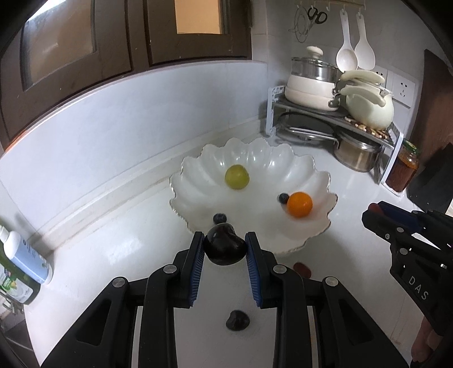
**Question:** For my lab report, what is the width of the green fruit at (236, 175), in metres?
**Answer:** 0.048 metres

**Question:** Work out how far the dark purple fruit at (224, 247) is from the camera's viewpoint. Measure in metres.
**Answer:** 0.103 metres

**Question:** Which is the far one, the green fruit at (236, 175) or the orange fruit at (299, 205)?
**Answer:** The green fruit

